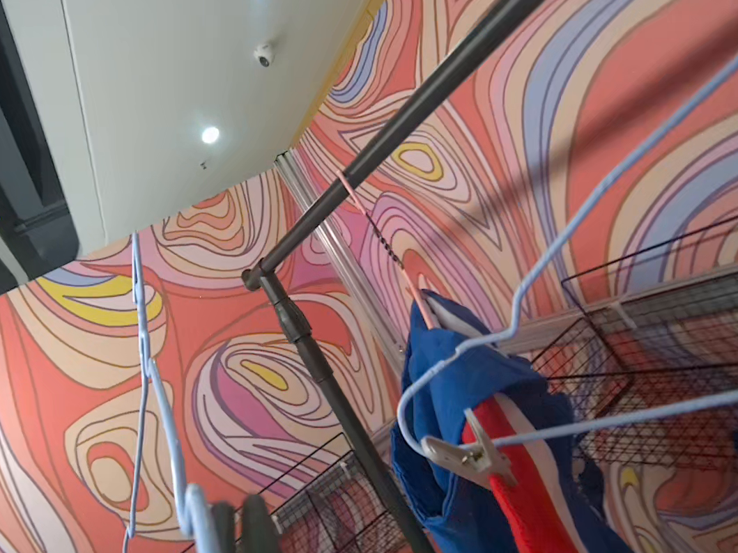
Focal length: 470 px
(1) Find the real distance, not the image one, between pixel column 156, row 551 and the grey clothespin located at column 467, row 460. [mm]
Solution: 710 millimetres
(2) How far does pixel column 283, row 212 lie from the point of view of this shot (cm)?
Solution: 100.6 centimetres
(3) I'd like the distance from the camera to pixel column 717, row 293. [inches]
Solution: 21.2 inches
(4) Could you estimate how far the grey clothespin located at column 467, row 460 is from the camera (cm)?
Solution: 24.6 centimetres
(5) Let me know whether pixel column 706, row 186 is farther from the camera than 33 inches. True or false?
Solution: False
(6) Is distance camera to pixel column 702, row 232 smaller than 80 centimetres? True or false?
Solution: True
